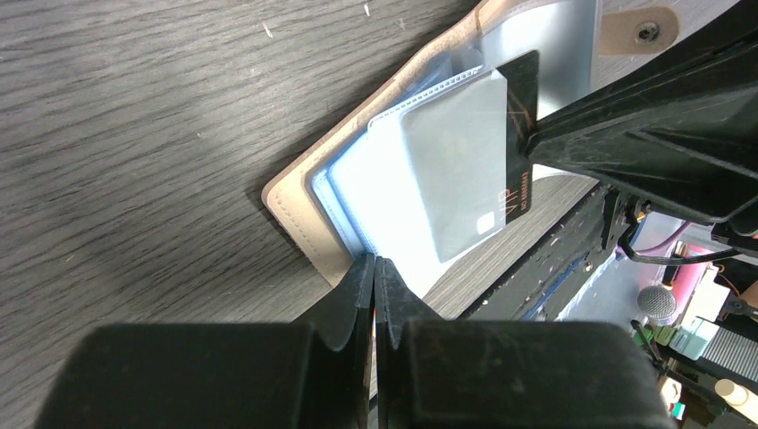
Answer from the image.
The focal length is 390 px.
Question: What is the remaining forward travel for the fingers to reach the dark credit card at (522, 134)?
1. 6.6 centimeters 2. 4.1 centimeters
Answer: 2.

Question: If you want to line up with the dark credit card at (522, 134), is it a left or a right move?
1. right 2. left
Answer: 1.

